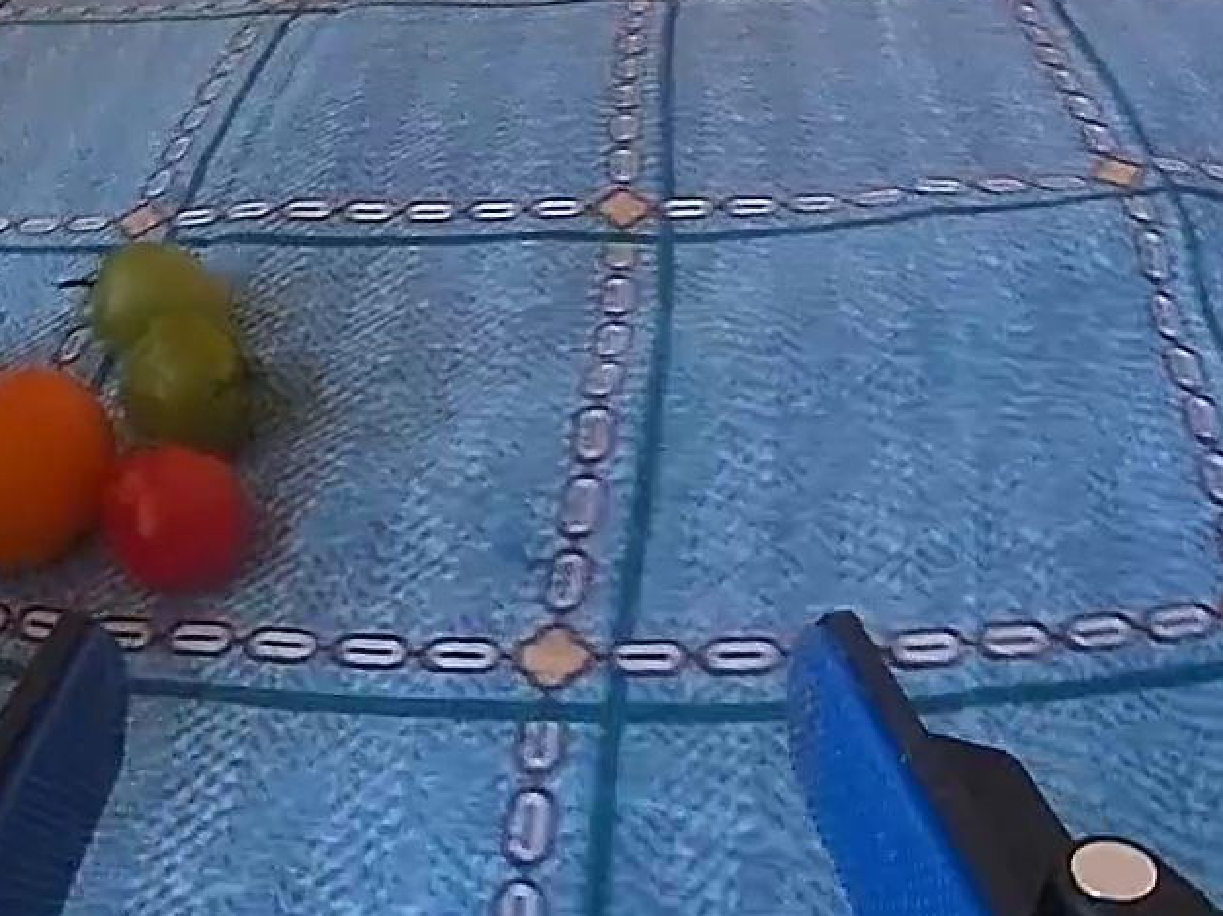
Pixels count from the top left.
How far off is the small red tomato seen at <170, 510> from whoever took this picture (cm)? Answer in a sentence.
From the viewpoint of this photo, the small red tomato seen at <170, 510> is 21.1 cm away.

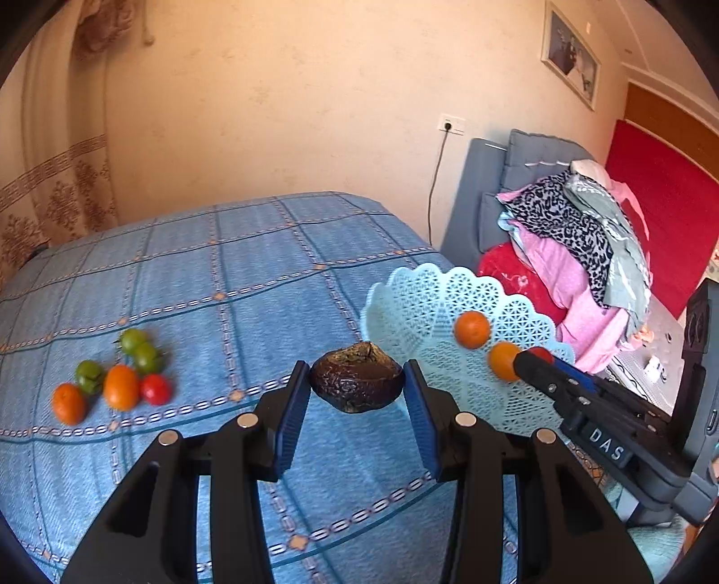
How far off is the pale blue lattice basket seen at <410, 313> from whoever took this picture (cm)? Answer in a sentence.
From the viewpoint of this photo, the pale blue lattice basket seen at <410, 313> is 27.2 cm away.

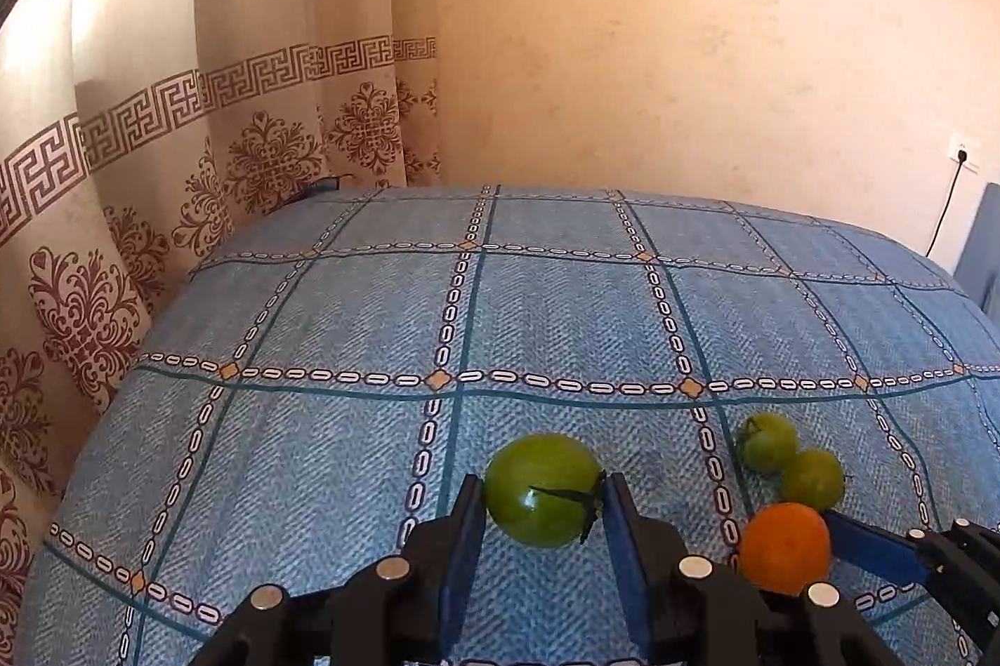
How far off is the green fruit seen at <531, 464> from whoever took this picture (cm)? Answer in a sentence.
From the viewpoint of this photo, the green fruit seen at <531, 464> is 11.5 cm away.

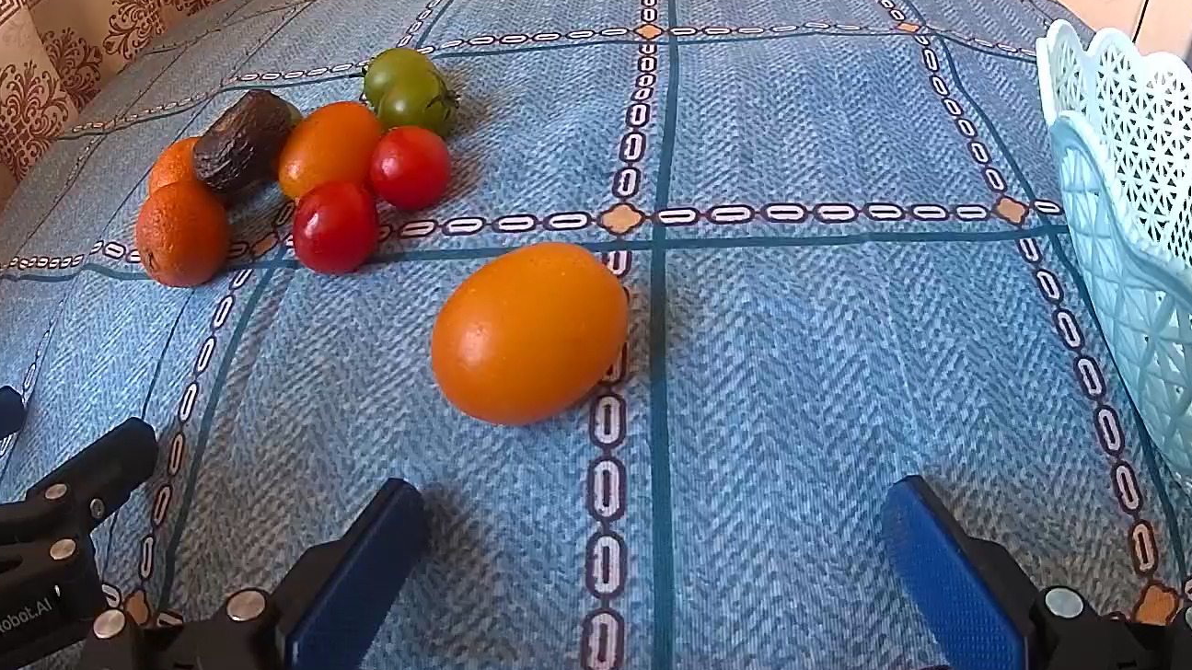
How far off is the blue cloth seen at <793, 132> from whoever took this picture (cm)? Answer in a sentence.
From the viewpoint of this photo, the blue cloth seen at <793, 132> is 19.0 cm away.

